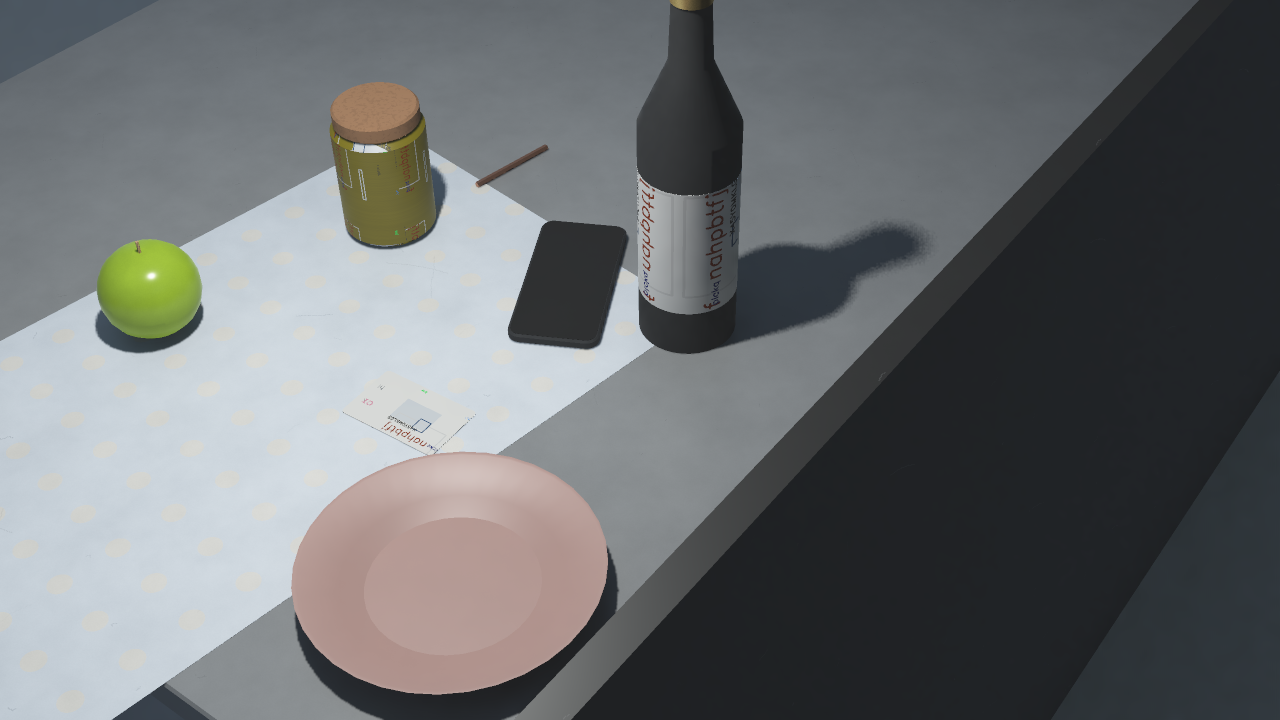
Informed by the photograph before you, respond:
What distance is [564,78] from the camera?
1.513 metres

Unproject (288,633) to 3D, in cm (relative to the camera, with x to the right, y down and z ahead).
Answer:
(-22.7, 17.7, 102.3)

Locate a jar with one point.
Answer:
(382,163)

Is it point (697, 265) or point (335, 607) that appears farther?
point (697, 265)

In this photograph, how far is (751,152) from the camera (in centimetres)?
141.9

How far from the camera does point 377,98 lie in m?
1.274

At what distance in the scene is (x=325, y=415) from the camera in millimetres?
1173

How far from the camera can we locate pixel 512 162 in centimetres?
140.2

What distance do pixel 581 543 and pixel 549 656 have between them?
3.90 inches

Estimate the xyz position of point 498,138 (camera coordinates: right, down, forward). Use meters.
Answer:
(-0.128, -0.201, 1.439)

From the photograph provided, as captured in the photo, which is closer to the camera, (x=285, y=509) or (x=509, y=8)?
(x=285, y=509)

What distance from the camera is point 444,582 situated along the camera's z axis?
3.438 ft

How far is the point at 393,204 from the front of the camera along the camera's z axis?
1.287m

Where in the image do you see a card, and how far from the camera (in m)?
(409, 412), 1.173 m

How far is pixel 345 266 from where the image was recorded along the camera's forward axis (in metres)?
1.303

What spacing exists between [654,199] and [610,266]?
0.162 meters

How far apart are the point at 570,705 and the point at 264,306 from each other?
0.662 metres

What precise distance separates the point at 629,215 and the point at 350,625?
0.480 m
